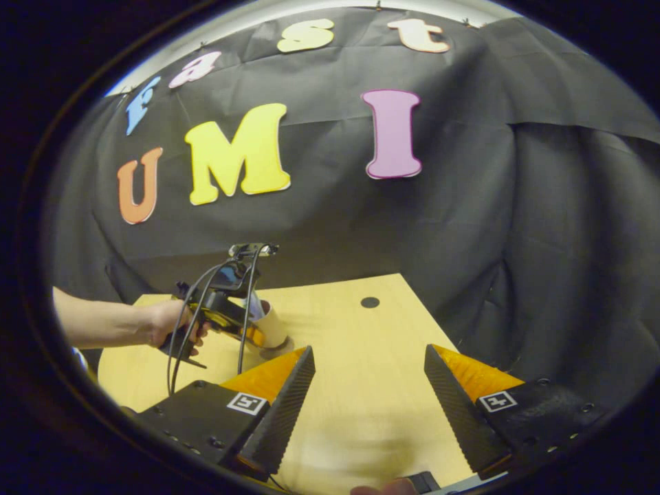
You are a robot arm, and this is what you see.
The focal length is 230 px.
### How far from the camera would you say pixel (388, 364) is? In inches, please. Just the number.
15.1

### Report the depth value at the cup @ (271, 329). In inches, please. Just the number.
17.0

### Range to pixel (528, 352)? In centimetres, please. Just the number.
47.8

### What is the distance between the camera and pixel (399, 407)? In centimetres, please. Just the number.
27.7

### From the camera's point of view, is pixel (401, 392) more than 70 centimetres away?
No.

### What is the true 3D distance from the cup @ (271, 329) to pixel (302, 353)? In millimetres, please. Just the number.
328

